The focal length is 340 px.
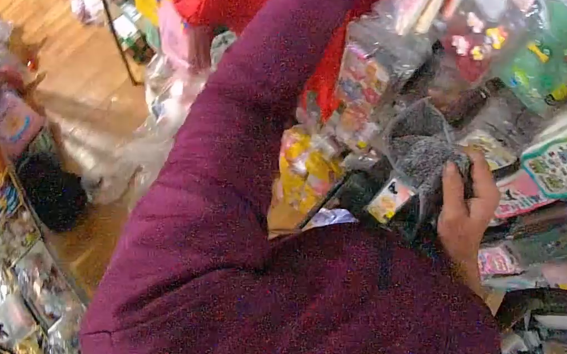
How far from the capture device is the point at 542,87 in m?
0.302

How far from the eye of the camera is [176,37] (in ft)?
3.145

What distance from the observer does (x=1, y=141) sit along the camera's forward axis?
1.363 metres

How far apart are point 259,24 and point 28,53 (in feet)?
8.727

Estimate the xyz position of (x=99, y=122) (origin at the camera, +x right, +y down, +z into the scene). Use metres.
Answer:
(-1.144, -0.316, 1.888)

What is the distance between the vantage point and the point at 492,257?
657mm

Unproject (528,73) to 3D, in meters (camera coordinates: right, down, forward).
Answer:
(0.288, -0.107, 0.307)

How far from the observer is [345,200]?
1104 mm

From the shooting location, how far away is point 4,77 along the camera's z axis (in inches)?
65.82

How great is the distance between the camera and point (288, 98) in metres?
0.287

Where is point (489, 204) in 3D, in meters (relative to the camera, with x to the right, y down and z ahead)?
(0.206, 0.033, 0.296)

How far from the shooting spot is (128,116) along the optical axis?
1926mm

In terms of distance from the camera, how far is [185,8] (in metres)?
0.481
